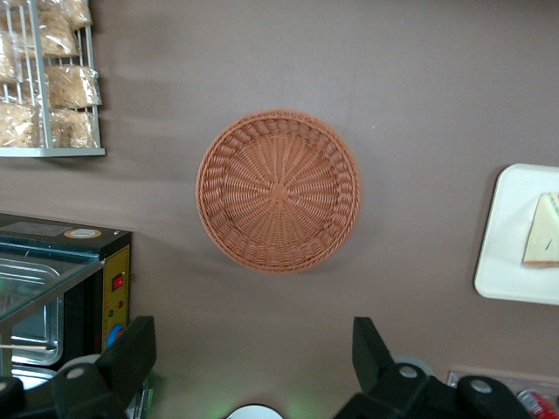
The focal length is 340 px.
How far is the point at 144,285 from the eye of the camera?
2.303ft

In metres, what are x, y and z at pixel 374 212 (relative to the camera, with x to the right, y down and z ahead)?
(0.178, -0.003, 0.654)

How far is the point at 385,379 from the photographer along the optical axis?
0.334ft

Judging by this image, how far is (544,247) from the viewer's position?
65.3cm

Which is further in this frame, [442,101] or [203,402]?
[203,402]

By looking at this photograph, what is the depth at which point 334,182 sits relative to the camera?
2.063 feet

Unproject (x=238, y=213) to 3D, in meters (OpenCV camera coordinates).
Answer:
(-0.083, -0.001, 0.652)

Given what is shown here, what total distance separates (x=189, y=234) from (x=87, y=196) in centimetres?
21.4

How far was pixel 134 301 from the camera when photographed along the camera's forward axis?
2.331 ft

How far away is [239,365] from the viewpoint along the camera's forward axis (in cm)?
73.0

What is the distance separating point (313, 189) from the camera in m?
0.636

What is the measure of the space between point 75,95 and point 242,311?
20.08 inches

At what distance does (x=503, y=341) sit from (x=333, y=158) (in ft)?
1.719

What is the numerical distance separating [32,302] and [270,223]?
0.382 meters

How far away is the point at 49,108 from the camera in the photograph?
0.588 metres

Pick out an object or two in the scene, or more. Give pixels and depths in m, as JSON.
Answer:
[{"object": "basket", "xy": [278, 189], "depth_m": 0.639}, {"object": "tray", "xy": [511, 236], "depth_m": 0.651}]

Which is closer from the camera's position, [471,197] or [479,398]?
[479,398]

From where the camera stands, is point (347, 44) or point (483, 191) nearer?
point (347, 44)
